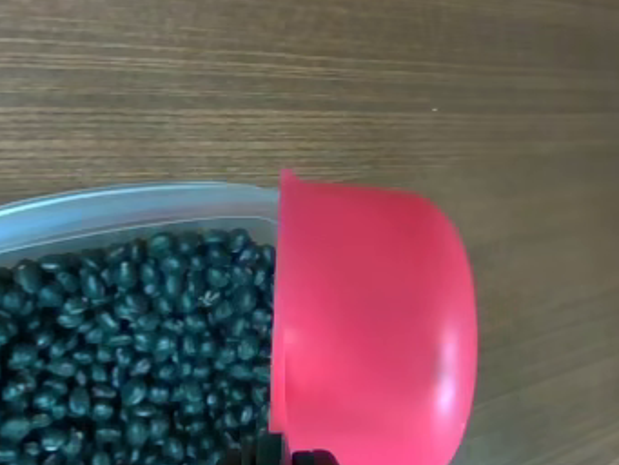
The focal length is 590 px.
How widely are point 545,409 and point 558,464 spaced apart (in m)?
0.039

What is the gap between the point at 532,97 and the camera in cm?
40.6

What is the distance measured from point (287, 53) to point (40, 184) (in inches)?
5.45

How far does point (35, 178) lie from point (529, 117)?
31.2cm

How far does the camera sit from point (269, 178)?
28.8cm

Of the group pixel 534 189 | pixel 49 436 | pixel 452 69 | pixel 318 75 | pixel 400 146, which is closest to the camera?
pixel 49 436

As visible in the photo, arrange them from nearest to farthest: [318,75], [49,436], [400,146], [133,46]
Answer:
[49,436]
[133,46]
[318,75]
[400,146]

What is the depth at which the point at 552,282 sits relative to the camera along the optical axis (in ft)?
1.316

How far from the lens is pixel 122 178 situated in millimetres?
248

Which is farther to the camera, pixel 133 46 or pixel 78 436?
pixel 133 46

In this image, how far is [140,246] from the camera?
0.662 feet

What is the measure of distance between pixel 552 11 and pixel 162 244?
350 mm

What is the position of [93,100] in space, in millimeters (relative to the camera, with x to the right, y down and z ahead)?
(-91, -55, 245)

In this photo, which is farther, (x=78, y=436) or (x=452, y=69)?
(x=452, y=69)

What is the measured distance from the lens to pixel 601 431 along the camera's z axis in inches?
16.45

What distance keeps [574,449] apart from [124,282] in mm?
343

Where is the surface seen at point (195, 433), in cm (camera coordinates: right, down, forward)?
(-4.2, 7.4, 21.0)

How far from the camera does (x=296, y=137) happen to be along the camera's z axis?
0.981ft

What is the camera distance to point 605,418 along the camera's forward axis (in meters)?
0.422

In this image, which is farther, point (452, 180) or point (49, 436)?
point (452, 180)

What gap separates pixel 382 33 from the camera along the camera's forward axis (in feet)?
1.106

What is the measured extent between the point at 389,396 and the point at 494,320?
0.855 feet

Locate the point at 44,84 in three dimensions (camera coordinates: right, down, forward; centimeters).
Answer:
(-10.7, -6.0, 23.5)
